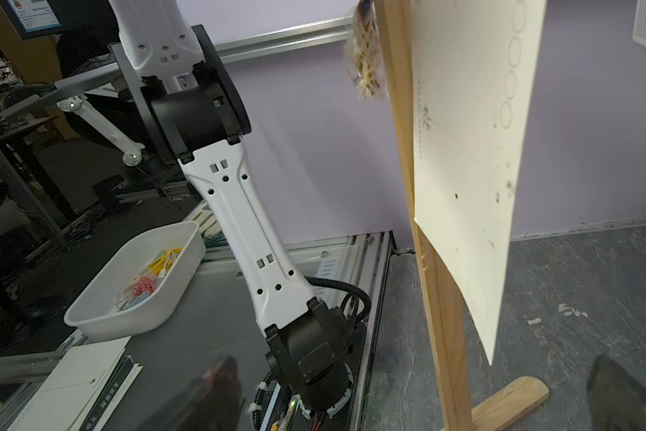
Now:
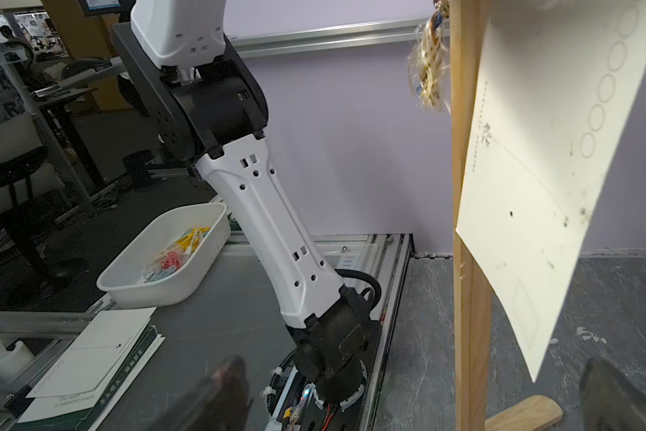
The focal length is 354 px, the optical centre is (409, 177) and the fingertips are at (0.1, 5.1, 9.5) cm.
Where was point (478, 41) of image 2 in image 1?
[405, 21]
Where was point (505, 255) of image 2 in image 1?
[457, 239]
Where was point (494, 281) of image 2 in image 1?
[451, 268]
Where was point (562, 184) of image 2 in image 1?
[491, 159]
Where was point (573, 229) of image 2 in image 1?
[503, 204]
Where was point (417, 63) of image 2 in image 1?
[352, 53]
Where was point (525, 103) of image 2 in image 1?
[453, 79]
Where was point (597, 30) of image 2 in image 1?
out of view
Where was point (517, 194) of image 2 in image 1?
[458, 175]
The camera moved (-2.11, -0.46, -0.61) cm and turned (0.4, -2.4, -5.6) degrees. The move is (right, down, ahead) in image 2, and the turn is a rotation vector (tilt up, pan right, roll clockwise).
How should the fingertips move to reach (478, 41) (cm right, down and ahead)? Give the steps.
Match in image 1: (405, 21)
Lens distortion: small
Without the rotation = (405, 21) rotated by (-0.4, 2.4, 5.6) degrees = (435, 25)
Parallax in x = 435 - 478 = -43 px
Pixels from centre = 435 - 409 = 26 px
Depth = (focal length × move right - pixels from centre × move ahead) / parallax = (354 × (-2.11) - 26 × (-0.61)) / (-43) = (-746.94 - (-15.86)) / (-43) = -731.08 / (-43) = 17.0 cm
Right of the camera ≈ 3.3 cm
Down from the camera ≈ -6.1 cm
Offset = (right, down, depth) - fingertips = (3.3, -6.1, 17.0) - (0.1, 5.1, 9.5) = (3.2, -11.2, 7.5) cm
Is that point where the fingertips would close? no
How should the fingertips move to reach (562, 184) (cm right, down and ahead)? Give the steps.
Match in image 1: (491, 159)
Lens distortion: small
Without the rotation = (491, 159) rotated by (-0.4, 2.4, 5.6) degrees = (508, 170)
Parallax in x = 508 - 562 = -54 px
Pixels from centre = 508 - 409 = 99 px
Depth = (focal length × move right - pixels from centre × move ahead) / parallax = (354 × (-2.11) - 99 × (-0.61)) / (-54) = (-746.94 - (-60.39)) / (-54) = -686.55 / (-54) = 12.7 cm
Right of the camera = (x - centre x) × depth / focal length = (562 - 409) × 12.7 / 354 = 5.5 cm
Down from the camera = (y - centre y) × depth / focal length = (184 - 177) × 12.7 / 354 = 0.3 cm
Offset = (right, down, depth) - fingertips = (5.5, 0.3, 12.7) - (0.1, 5.1, 9.5) = (5.4, -4.8, 3.2) cm
Is that point where the fingertips would close? no
